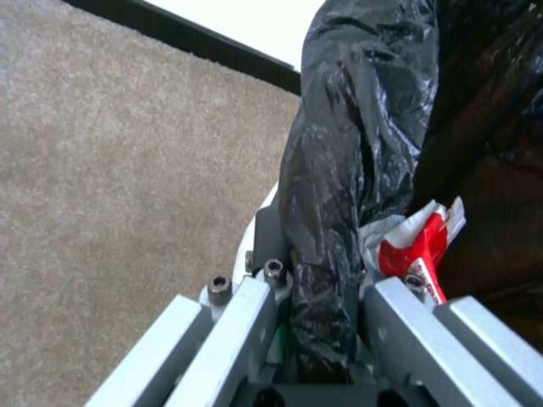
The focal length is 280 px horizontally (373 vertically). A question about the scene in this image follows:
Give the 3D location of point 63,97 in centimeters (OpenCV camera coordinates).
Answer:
(-32.1, -12.1, 42.4)

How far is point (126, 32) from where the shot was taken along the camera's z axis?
0.503m

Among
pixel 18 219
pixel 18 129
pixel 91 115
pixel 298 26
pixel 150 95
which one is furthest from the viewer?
pixel 298 26

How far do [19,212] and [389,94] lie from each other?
0.453 metres

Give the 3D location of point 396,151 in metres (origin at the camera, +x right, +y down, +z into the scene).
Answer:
(0.044, -0.013, 0.097)

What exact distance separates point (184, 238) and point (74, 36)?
318 mm

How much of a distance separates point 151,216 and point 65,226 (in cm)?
11.0

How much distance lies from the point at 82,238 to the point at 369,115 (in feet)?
1.355

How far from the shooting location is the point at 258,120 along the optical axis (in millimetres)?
577

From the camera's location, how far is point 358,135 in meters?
0.092

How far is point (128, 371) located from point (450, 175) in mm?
212

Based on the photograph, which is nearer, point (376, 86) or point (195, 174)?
point (376, 86)

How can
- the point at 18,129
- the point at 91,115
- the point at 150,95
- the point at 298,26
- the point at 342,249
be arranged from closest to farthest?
the point at 342,249
the point at 18,129
the point at 91,115
the point at 150,95
the point at 298,26

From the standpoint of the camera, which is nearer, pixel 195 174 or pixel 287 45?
pixel 195 174

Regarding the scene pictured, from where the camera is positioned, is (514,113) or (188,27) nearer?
(514,113)

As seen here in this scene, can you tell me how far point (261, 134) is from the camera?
57.0cm

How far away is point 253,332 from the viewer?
0.252 ft

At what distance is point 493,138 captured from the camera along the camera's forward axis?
0.595ft

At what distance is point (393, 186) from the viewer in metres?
0.098

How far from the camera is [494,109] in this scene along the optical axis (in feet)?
0.565

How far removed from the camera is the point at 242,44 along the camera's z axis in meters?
0.559

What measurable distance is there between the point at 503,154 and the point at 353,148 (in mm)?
156

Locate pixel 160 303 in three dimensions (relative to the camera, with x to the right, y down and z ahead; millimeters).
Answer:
(-158, 109, 395)
